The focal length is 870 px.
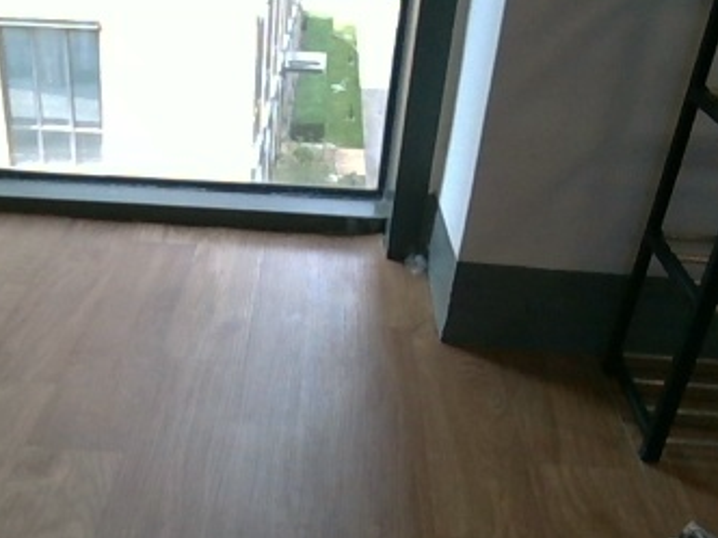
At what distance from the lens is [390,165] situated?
5.000ft

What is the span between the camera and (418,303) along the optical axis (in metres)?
1.225

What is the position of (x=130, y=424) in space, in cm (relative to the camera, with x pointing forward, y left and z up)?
(89.6, 24.5, -16.6)

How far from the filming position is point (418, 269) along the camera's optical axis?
4.346 feet

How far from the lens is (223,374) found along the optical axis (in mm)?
1006

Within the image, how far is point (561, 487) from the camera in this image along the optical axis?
871 millimetres

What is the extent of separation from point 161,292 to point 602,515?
65.2 centimetres

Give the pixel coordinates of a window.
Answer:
(145,11)

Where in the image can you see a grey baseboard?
(522,303)

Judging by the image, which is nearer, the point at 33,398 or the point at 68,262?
the point at 33,398

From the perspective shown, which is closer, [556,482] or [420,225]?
[556,482]

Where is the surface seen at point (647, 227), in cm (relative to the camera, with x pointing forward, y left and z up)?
(105.8, -32.7, 4.4)

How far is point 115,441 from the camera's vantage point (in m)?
0.865

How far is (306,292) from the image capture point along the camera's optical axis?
48.37 inches

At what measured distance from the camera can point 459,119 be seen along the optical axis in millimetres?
1189

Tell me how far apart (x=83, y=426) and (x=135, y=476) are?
0.106m

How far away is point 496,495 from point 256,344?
0.373 meters

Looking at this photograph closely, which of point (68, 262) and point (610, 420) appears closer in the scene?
point (610, 420)

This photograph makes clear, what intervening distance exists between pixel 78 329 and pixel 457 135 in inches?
21.98
